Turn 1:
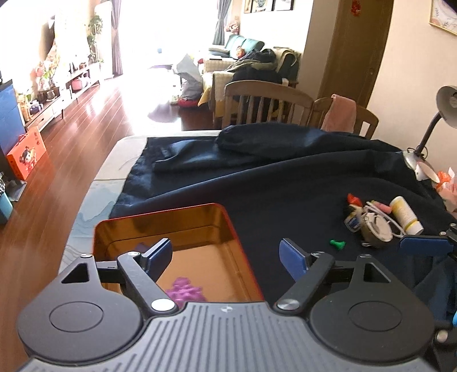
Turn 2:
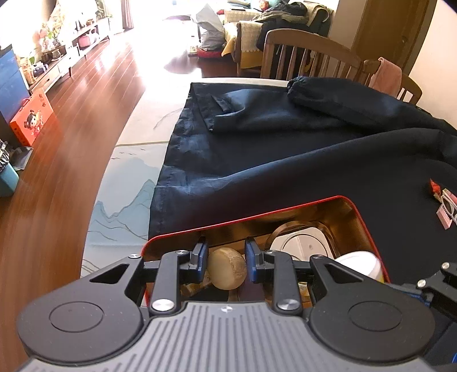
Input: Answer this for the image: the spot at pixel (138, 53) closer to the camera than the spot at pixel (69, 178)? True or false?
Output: False.
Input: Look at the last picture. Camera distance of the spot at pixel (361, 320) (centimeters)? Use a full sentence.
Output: The spot at pixel (361, 320) sits 4.2 centimeters from the camera.
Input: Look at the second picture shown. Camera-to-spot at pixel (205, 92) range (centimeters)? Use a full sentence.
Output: Along the camera's viewing axis, the spot at pixel (205, 92) is 31.8 centimeters out.
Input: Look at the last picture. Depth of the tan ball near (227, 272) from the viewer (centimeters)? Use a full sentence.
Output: In camera coordinates, the tan ball near (227, 272) has a depth of 13.4 centimeters.
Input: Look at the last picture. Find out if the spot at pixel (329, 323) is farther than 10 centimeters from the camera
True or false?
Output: False.
